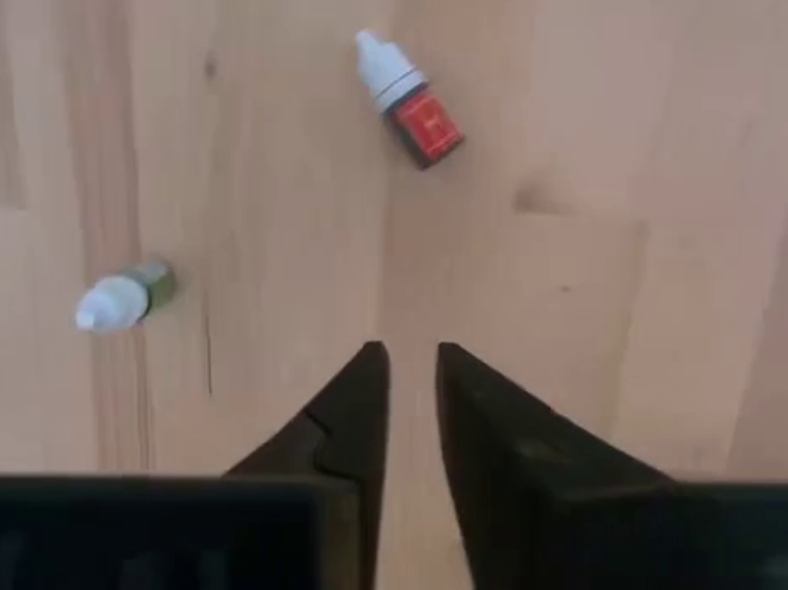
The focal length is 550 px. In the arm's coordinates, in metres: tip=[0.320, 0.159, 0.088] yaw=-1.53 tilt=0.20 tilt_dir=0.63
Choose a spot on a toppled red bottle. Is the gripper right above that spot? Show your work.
Toppled red bottle: pixel (404, 111)
Spot straight below the gripper: (421, 291)
Error right in the image ≈ -0.007 m
Error up in the image ≈ 0.062 m
Image right, in the arm's axes = (cos(yaw), sin(yaw)) = (cos(-1.53), sin(-1.53)) = (0.041, -0.999)
Image up, in the arm's axes = (-sin(yaw), cos(yaw)) = (0.999, 0.041)
Move = error right × image right + error up × image up = -0.007 × (0.041, -0.999) + 0.062 × (0.999, 0.041) = (0.062, 0.010) m
Target = tip + move = (0.320, 0.159) + (0.062, 0.010) = (0.382, 0.169) m
Length of the move = √(0.062² + 0.010²) = 0.063 m
Lined up (within 0.02 m)? 0.063 ≥ 0.02, so no
